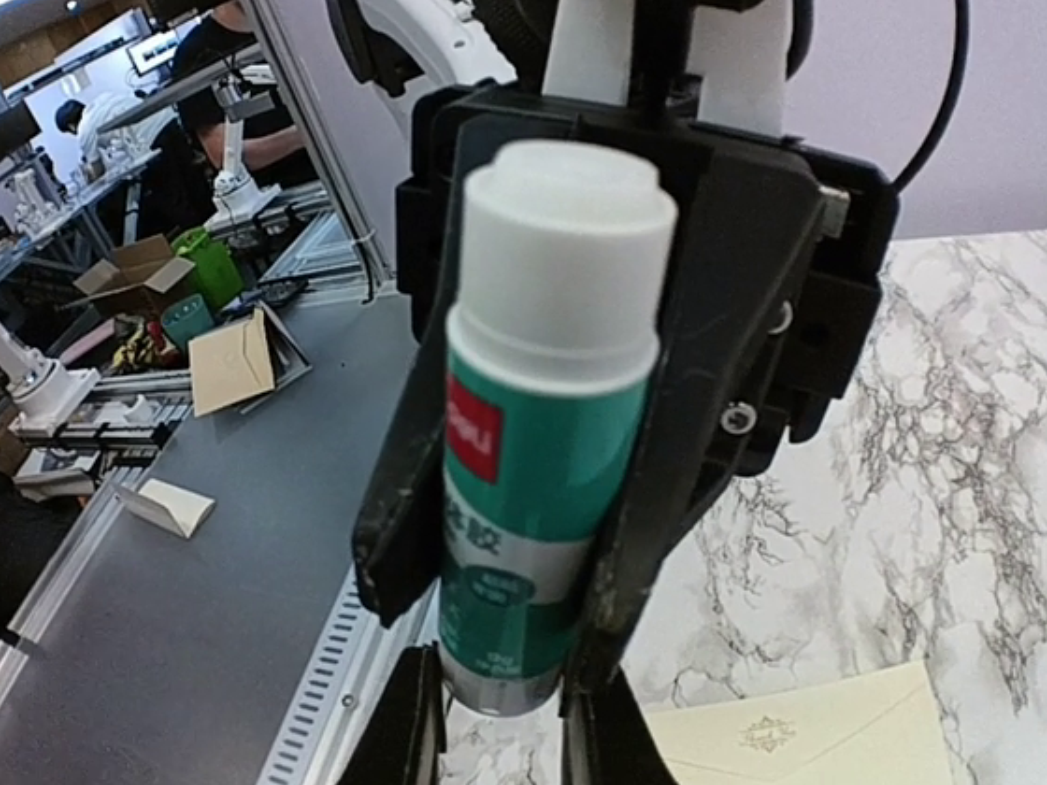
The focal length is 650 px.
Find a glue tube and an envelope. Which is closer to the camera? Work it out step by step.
Glue tube: at (569, 228), depth ~ 4.7 cm
Envelope: at (862, 735), depth ~ 29.1 cm
Comparison: 4.7 < 29.1
Closer to the camera: glue tube
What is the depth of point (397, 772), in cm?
6.2
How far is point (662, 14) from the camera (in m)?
0.099
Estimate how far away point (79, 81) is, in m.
3.223
